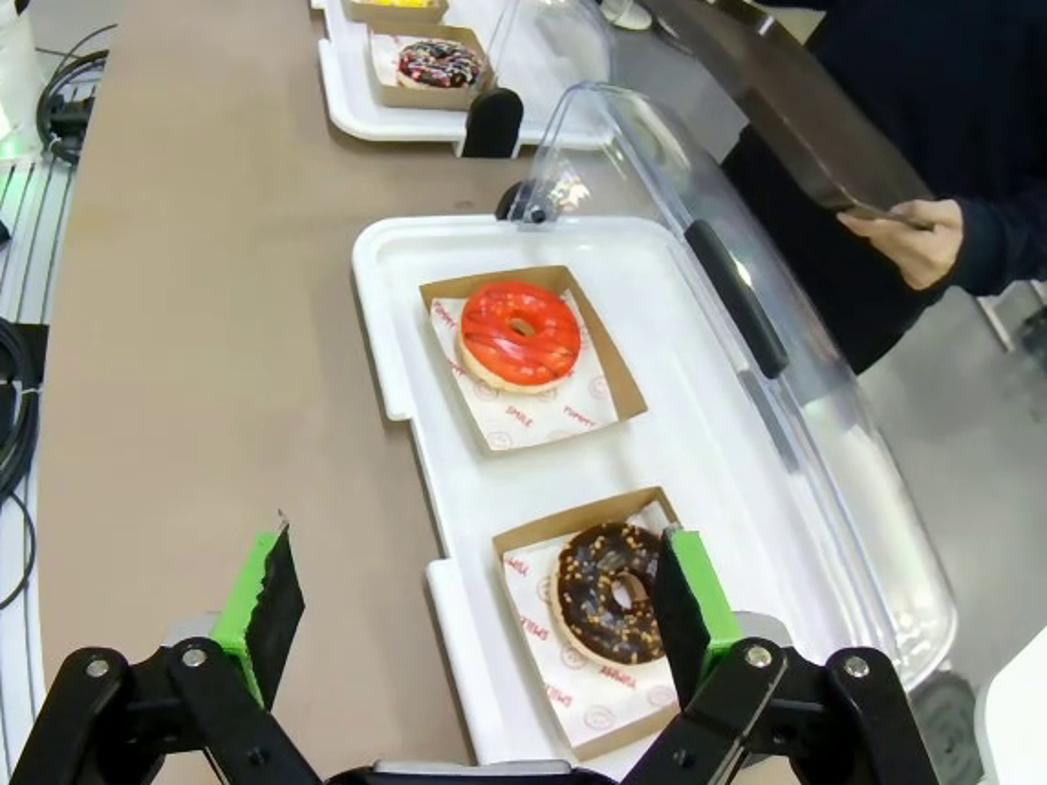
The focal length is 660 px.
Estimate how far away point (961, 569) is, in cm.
154.2
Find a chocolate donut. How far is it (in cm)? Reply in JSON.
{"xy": [610, 553], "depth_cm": 39.2}
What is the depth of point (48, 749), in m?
0.063
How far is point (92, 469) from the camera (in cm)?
38.3
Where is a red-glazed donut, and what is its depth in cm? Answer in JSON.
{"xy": [520, 330], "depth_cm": 47.9}
